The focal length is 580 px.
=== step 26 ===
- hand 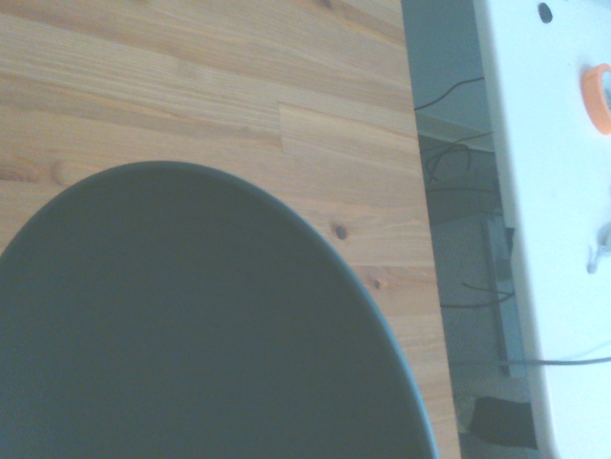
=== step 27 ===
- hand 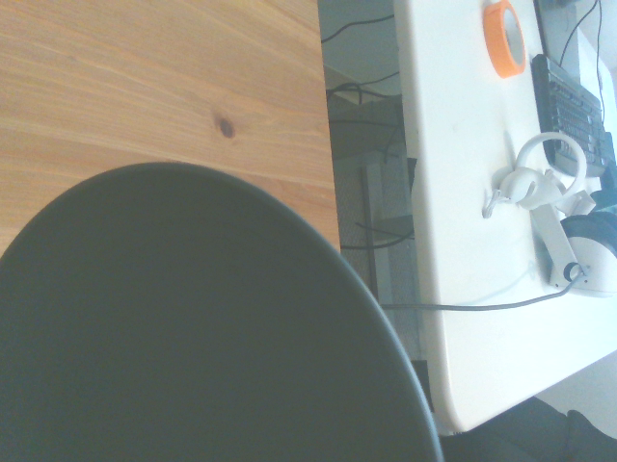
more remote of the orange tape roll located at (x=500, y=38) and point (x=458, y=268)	orange tape roll located at (x=500, y=38)
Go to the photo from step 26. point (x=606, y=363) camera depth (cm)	72
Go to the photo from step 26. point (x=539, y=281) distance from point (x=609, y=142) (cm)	33
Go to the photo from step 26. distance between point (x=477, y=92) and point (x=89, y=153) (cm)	141
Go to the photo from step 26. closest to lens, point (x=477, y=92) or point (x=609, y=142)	point (x=609, y=142)
